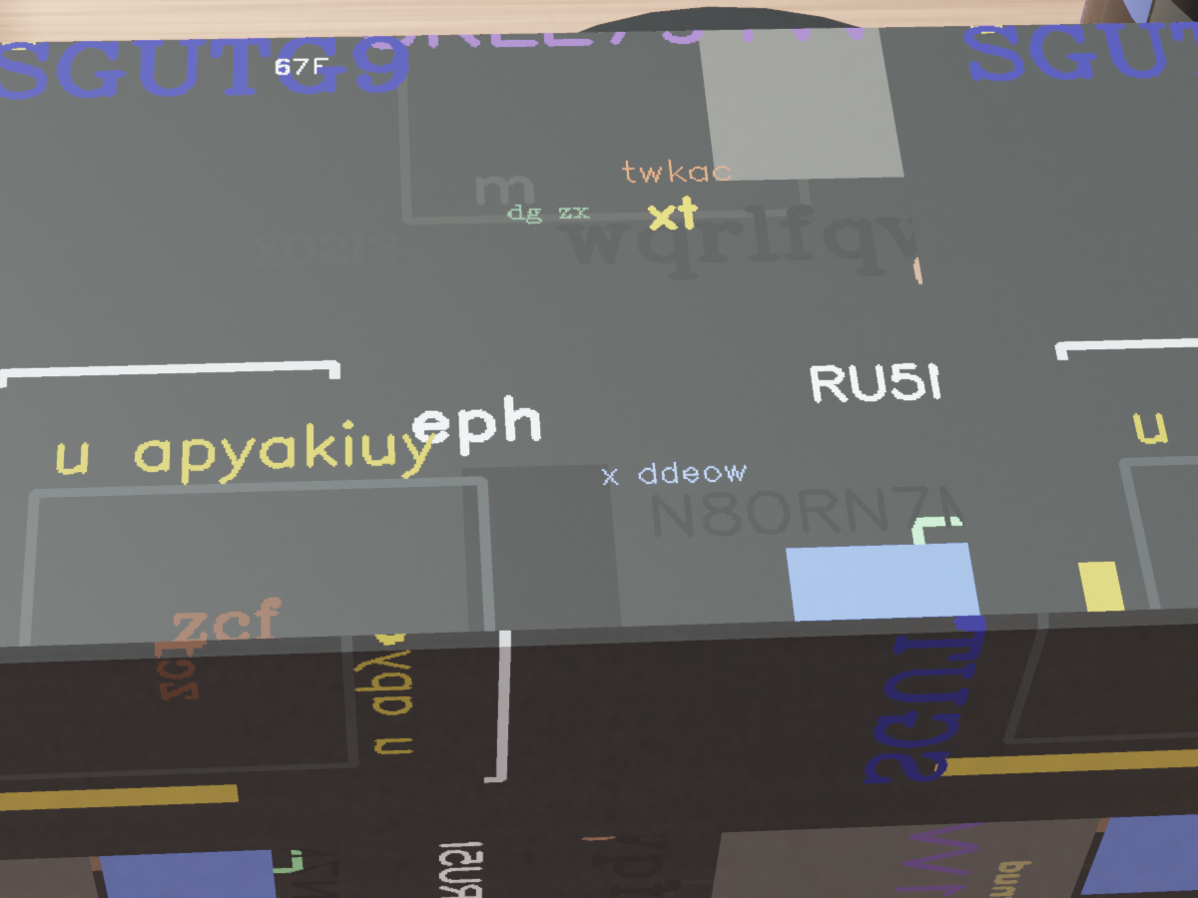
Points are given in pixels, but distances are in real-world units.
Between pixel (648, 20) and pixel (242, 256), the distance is 25.4 centimeters.
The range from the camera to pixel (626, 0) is 52.6 centimeters.
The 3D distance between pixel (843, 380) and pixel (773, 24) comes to 25.9 centimeters.
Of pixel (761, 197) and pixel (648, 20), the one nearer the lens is pixel (761, 197).
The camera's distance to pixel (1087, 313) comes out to 21.0 centimeters.
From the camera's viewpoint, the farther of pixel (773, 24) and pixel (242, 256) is pixel (773, 24).
